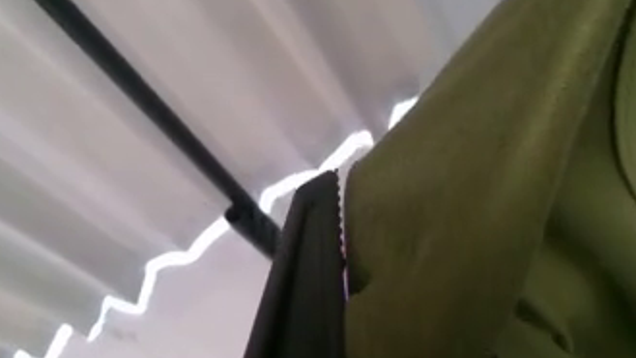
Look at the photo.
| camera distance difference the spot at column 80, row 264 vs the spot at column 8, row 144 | 0.27 metres |
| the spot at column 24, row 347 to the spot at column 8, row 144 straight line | 0.70 metres |
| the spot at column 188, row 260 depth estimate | 1.68 metres |
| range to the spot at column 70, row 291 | 1.60 metres |
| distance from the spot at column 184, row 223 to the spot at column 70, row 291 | 0.35 metres |
